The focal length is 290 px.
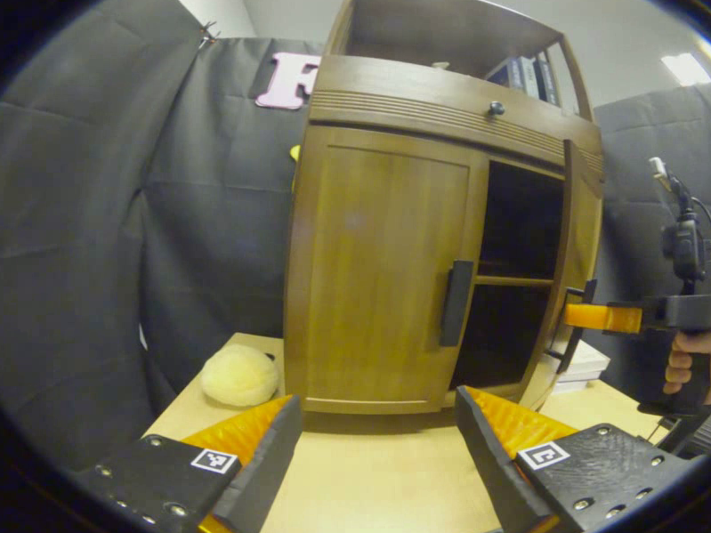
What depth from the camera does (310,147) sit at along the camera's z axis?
1.248ft

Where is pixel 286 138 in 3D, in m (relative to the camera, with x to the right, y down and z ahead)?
(-0.253, -0.512, 0.896)

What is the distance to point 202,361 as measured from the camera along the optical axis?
923 millimetres

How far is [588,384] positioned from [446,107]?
100.5cm

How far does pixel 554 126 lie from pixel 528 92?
0.255 metres

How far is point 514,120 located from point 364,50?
0.686 m

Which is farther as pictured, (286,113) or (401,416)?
(286,113)

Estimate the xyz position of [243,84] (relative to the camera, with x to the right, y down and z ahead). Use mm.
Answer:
(-457, -801, 835)

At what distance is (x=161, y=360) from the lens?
86.7 centimetres

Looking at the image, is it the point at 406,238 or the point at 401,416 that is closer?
the point at 406,238

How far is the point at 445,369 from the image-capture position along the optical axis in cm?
47.7

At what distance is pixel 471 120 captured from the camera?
0.384 meters

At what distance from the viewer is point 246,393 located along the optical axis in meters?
0.543

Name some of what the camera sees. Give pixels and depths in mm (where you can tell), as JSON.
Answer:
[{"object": "yellow plush", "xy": [238, 375], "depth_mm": 555}, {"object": "bench", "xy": [374, 491]}, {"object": "shoe cabinet", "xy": [427, 109], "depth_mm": 379}, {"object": "shelf", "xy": [513, 281], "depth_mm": 460}]

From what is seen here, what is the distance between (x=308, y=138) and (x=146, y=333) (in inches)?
39.02

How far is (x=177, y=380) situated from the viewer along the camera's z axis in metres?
0.902

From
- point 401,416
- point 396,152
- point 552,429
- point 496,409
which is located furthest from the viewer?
point 401,416

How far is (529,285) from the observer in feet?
1.524
